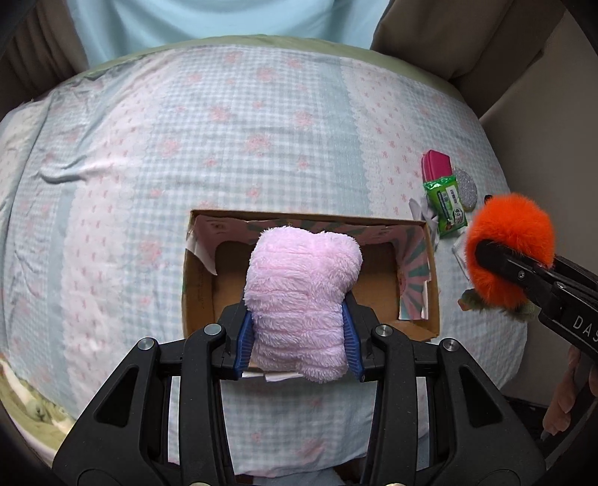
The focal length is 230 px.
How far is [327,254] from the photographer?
0.103 m

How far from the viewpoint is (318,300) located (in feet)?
0.306

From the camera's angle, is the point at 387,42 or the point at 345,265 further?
the point at 387,42

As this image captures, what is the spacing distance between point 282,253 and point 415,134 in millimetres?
531

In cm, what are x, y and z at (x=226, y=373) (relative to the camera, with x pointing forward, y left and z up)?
(6.5, 2.5, -5.0)

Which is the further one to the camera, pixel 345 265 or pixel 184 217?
pixel 184 217

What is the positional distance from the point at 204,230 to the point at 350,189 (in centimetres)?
25.9

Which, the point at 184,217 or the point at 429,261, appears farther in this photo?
the point at 184,217

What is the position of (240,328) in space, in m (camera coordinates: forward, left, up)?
(0.080, 0.023, -0.038)

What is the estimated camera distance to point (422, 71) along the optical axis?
601 millimetres

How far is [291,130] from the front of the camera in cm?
41.5

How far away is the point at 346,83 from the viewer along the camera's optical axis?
0.483m

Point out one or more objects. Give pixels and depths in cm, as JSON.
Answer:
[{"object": "open brown cardboard box", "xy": [434, 284], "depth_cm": 27.7}, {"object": "bed", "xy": [150, 157], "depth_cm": 35.9}]

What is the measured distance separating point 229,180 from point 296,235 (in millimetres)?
300

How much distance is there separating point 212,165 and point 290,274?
34.4 cm

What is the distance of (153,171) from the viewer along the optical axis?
13.88 inches

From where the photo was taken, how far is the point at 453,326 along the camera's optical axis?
359 mm

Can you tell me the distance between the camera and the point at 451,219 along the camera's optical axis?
1.259 ft
